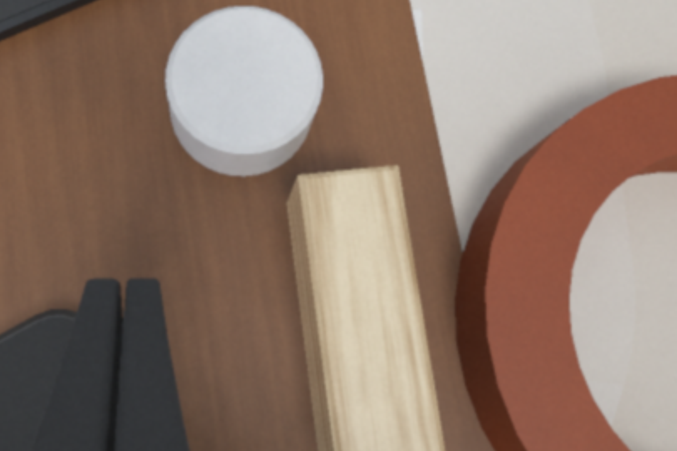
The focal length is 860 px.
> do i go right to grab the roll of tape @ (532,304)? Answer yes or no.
yes
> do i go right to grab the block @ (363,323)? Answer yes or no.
yes
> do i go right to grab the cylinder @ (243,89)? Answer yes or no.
yes
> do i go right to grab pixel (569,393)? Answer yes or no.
yes
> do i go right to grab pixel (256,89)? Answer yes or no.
yes
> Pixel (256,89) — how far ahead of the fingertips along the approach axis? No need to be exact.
approximately 7 centimetres
